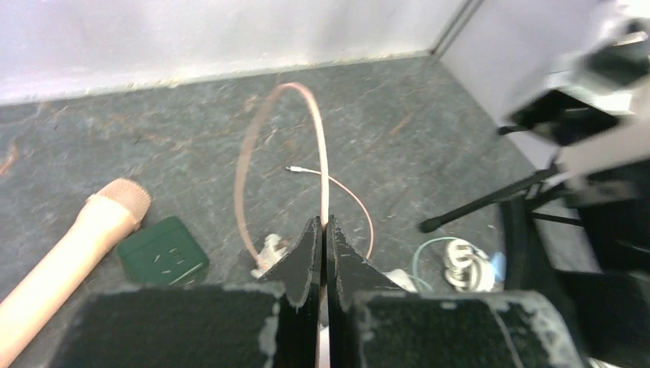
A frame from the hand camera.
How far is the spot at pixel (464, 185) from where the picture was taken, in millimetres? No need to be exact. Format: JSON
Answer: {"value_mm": 554}
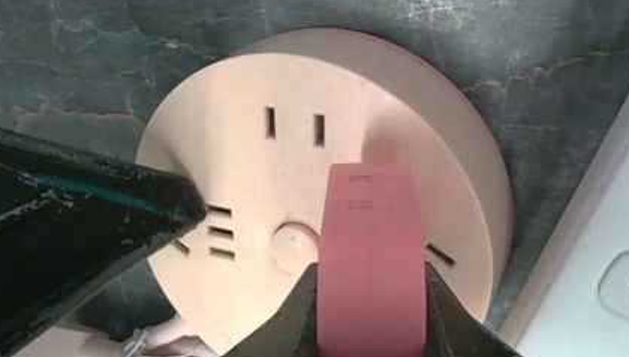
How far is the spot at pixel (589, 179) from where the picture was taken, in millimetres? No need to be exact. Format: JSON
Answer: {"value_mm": 138}
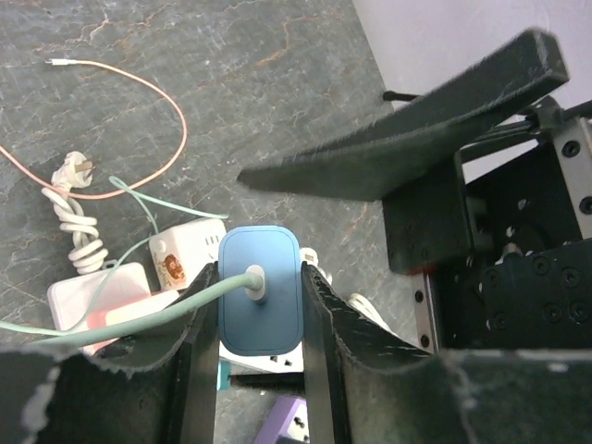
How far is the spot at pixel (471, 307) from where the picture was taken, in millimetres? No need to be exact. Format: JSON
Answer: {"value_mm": 162}
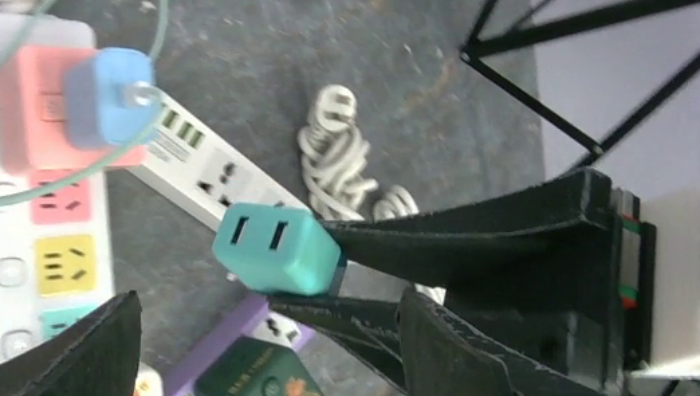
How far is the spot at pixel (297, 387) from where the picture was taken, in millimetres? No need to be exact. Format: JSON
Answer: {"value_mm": 364}
